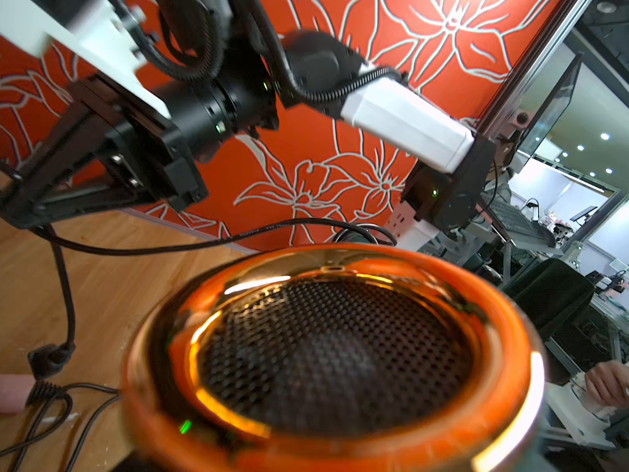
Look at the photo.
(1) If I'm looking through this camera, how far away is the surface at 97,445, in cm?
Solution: 32.7 centimeters.
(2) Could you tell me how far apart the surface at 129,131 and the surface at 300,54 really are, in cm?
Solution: 14.3 centimeters.
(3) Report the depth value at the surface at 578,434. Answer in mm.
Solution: 639 millimeters.
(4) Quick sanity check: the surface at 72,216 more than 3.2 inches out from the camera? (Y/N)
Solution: Y.
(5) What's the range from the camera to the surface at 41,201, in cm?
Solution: 18.5 centimeters.
